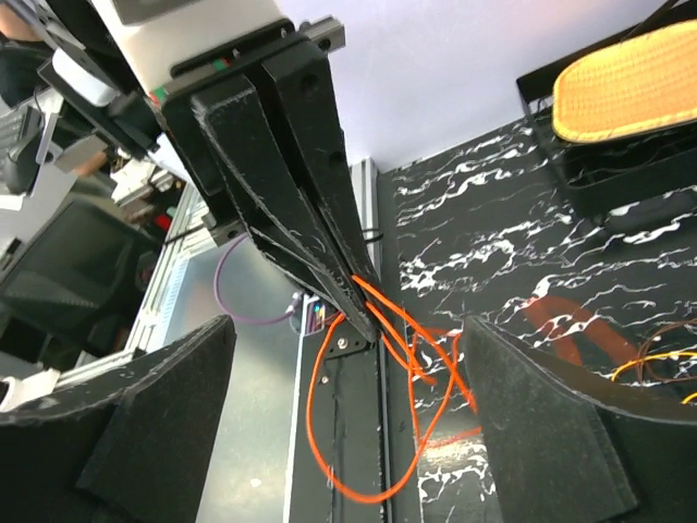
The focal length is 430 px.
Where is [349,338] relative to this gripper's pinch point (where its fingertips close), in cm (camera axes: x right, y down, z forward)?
(-0.3, 7.9, 43.5)

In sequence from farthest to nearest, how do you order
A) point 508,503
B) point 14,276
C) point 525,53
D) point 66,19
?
point 14,276, point 525,53, point 66,19, point 508,503

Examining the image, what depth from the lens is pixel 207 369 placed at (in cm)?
12.1

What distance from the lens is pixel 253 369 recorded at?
2.169ft

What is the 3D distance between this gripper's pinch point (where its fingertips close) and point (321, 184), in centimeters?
5.7

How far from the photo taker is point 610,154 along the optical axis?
541 millimetres

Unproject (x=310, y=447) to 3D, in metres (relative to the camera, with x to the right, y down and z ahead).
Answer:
(-0.052, 0.225, 0.528)

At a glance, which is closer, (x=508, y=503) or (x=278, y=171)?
(x=508, y=503)

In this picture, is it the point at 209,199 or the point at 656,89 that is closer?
the point at 209,199

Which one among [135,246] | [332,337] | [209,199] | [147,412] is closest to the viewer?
[147,412]

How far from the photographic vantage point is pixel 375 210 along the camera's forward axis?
731 mm

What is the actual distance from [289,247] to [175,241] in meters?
0.96

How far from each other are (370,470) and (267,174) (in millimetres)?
412

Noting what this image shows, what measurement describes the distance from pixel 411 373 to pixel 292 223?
1.235 feet

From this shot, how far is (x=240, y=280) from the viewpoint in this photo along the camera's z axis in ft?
2.67

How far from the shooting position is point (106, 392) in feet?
0.26

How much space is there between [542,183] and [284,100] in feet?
1.70

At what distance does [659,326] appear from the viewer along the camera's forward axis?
0.41m

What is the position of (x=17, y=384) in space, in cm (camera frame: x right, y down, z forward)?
(-72.0, 25.3, 90.6)

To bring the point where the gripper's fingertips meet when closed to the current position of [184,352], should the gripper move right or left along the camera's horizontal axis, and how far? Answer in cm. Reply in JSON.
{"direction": "left", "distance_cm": 4.0}

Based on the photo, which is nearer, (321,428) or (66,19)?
(66,19)

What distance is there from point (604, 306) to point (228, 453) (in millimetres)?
513

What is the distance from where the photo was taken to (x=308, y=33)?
160mm

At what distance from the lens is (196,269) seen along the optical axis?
923 millimetres

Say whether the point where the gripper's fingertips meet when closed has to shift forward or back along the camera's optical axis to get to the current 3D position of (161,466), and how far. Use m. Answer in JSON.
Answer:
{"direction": "back", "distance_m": 0.056}

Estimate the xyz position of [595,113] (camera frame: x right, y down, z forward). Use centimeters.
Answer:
(31.6, -19.9, 55.1)

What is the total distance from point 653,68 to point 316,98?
0.59m
